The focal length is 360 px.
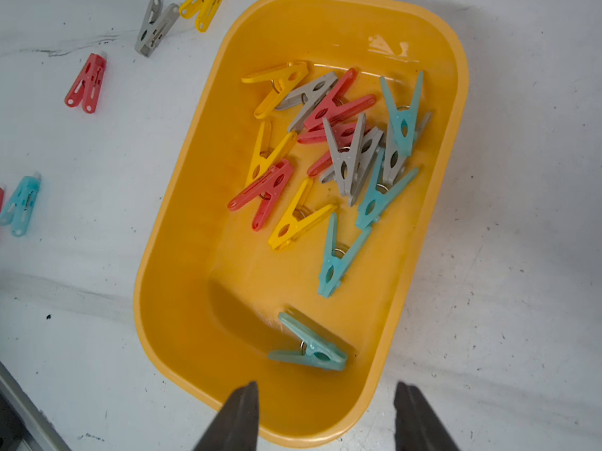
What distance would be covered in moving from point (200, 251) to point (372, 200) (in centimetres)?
13.6

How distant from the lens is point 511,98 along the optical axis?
23.3 centimetres

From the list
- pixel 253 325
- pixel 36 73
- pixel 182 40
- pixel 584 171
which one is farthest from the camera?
pixel 36 73

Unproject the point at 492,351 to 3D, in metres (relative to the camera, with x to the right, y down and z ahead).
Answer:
(0.121, 0.074, 0.221)

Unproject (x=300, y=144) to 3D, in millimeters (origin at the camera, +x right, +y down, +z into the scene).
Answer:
(0, -61, 283)

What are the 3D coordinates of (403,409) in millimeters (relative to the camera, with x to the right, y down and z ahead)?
(25, 41, 87)

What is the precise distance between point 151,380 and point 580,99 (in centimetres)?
37.4

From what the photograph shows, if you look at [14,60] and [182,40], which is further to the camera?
[14,60]

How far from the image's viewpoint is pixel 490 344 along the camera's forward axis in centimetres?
22.2

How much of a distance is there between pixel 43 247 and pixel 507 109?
430 mm

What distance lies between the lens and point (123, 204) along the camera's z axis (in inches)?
13.54

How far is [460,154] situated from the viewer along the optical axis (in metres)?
0.24

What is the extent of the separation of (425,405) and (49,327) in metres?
0.38

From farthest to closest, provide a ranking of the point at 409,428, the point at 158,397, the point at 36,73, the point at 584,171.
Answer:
1. the point at 36,73
2. the point at 158,397
3. the point at 584,171
4. the point at 409,428

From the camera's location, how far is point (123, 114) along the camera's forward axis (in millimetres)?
359

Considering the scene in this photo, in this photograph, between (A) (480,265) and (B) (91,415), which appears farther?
(B) (91,415)

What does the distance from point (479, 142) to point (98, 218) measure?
0.34 meters

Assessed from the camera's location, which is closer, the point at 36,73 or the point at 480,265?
the point at 480,265

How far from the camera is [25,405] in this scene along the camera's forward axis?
35.6 centimetres

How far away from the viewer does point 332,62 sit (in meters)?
0.28

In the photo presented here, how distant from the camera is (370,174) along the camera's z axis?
0.26 m

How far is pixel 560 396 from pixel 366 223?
0.15 metres

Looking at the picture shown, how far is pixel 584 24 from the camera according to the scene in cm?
22.1
